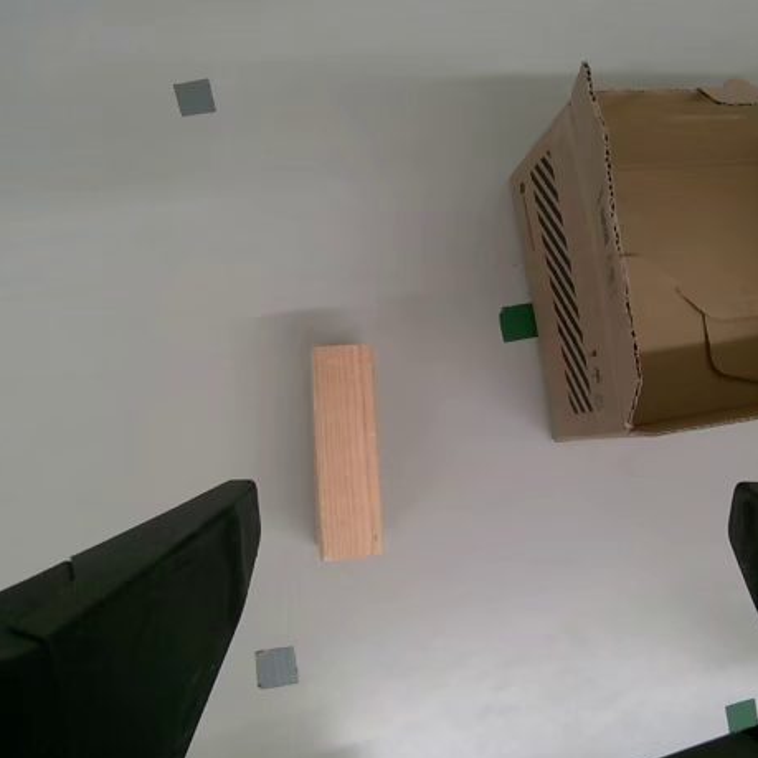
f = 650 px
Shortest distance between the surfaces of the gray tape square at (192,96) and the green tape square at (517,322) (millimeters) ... 239 mm
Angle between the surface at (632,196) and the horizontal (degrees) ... 3 degrees
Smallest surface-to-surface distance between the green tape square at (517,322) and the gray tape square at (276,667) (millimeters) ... 254 mm
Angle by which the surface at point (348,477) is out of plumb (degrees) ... 86 degrees
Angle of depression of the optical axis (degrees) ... 80 degrees
